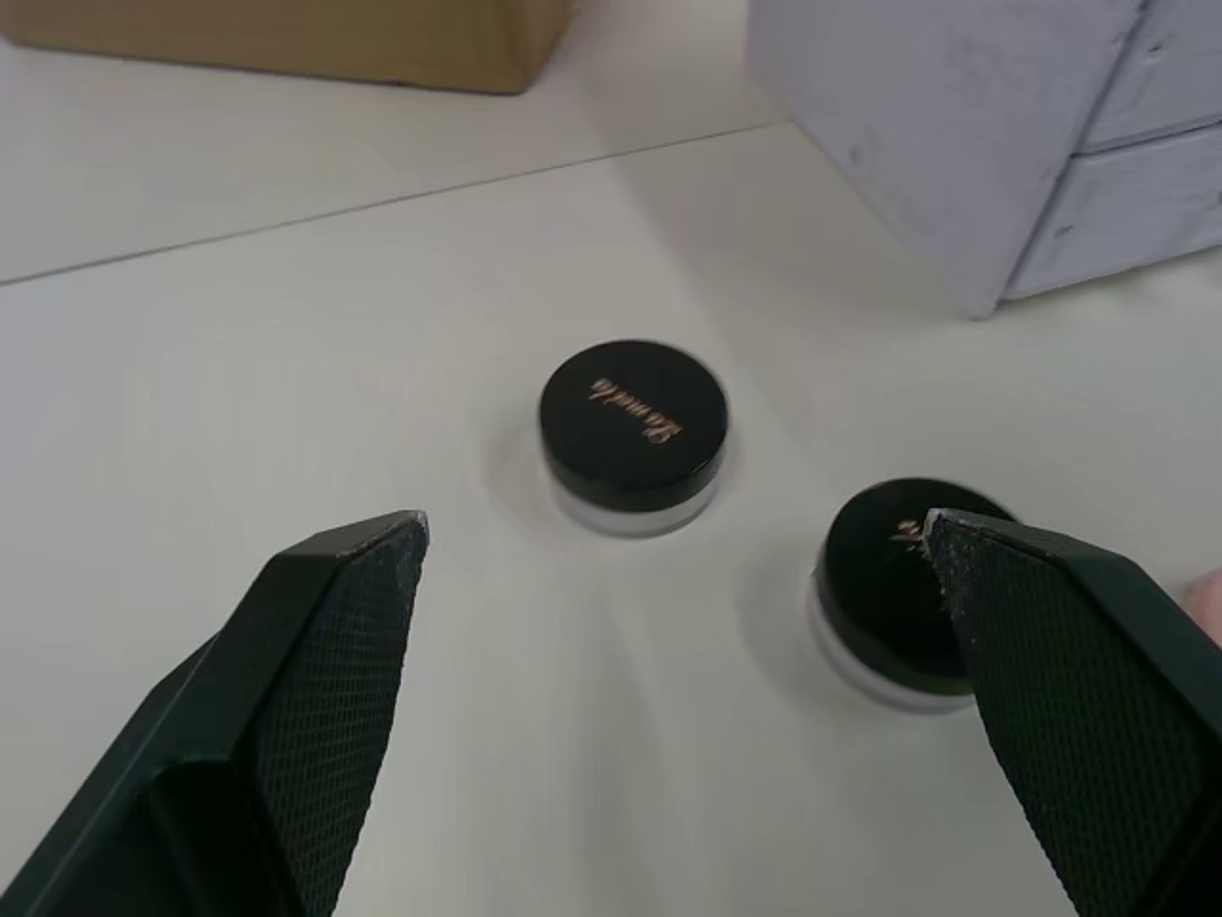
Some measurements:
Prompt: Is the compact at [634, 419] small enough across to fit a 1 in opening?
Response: No

